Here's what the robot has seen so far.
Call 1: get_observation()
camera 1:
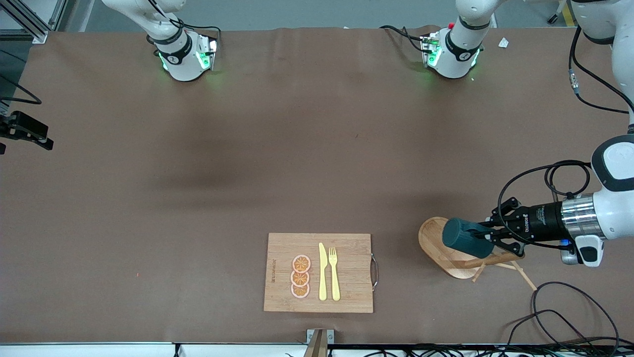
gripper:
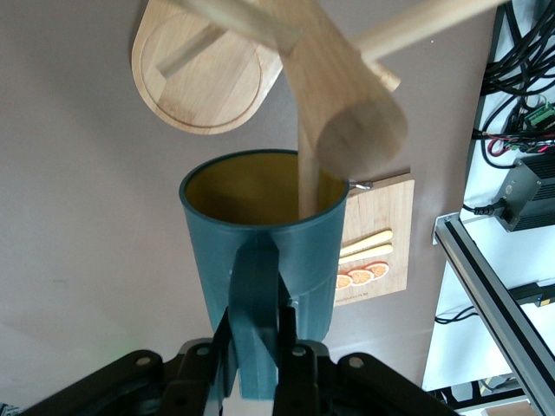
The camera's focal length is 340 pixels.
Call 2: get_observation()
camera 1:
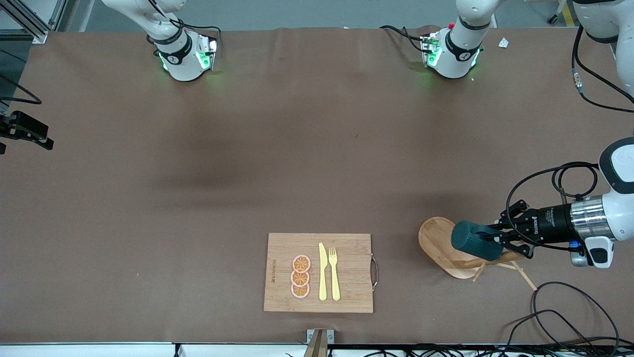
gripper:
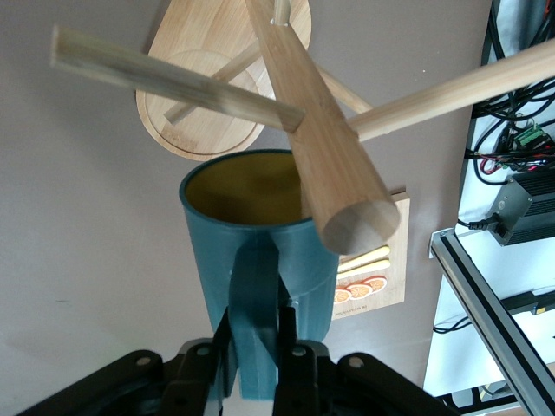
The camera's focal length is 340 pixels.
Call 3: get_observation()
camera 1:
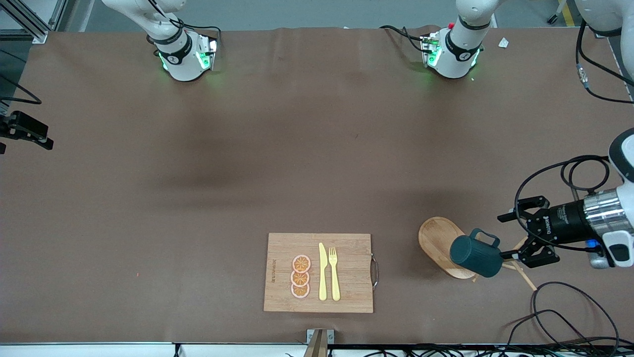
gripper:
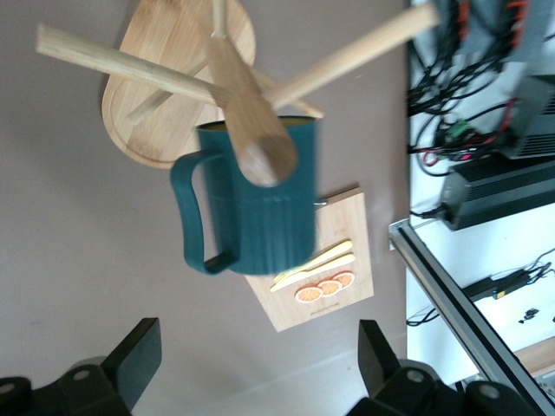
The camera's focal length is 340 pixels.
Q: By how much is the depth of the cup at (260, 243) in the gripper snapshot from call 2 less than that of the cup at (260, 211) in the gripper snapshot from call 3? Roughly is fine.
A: 4 centimetres.
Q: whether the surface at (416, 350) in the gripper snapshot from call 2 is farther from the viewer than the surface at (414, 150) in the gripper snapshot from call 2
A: Yes.
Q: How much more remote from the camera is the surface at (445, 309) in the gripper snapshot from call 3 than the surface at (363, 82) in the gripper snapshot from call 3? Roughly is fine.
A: Around 8 centimetres.
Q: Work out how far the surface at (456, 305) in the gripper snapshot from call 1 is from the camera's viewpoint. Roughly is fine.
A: Around 86 centimetres.
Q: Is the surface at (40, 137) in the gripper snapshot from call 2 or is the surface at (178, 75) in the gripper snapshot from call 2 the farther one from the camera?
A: The surface at (40, 137) in the gripper snapshot from call 2.
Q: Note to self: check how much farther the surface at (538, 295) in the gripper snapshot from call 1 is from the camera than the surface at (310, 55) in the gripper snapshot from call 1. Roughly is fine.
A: Around 75 centimetres.
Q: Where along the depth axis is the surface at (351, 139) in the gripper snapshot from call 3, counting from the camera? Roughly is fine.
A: Around 50 centimetres.
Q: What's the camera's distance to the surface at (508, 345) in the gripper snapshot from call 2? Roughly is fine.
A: Around 46 centimetres.
